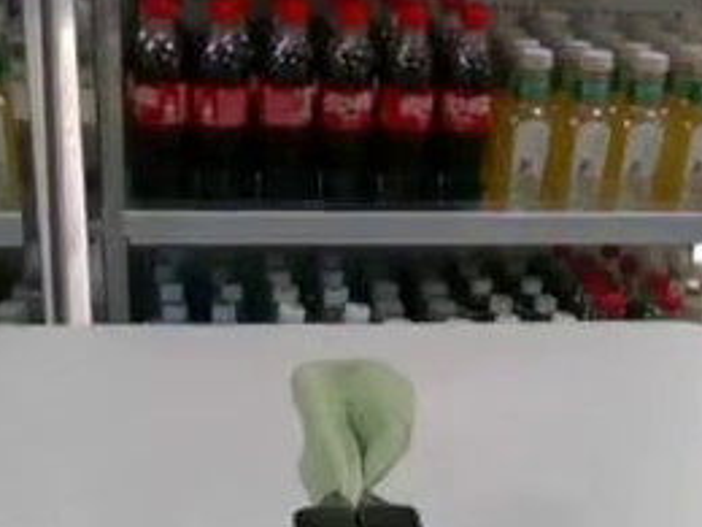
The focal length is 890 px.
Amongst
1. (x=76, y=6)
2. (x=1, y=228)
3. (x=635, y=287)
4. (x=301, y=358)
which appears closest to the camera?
(x=301, y=358)

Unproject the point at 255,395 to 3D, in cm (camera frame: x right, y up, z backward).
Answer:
(-5.4, -7.4, -48.7)

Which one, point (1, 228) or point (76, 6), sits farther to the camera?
point (1, 228)

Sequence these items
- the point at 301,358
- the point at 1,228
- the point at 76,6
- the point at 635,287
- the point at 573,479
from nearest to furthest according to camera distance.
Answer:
the point at 573,479
the point at 301,358
the point at 76,6
the point at 1,228
the point at 635,287

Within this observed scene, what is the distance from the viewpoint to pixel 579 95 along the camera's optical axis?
1.08 m

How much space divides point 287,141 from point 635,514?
719 mm

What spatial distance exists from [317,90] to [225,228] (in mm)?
194

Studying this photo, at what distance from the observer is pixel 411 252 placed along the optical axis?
1.35m

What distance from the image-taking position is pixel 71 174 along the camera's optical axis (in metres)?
0.89

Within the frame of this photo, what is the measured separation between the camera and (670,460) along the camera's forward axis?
1.496 ft

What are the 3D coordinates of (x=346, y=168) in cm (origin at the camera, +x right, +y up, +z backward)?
(-0.6, 11.1, -106.5)

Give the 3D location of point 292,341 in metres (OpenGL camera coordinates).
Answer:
(-0.037, -0.050, -0.559)

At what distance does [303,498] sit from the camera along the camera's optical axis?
40.2 cm

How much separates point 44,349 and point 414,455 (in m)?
0.23

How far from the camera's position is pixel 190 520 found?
380mm

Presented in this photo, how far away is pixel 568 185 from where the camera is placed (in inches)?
43.52

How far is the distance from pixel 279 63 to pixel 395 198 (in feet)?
0.70

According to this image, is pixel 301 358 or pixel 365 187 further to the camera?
pixel 365 187

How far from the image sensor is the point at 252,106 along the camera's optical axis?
3.422 feet

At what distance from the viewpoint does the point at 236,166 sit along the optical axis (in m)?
1.05

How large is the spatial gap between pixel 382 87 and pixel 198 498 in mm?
738

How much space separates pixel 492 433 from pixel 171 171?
66.8 cm

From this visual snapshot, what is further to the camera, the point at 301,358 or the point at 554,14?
the point at 554,14
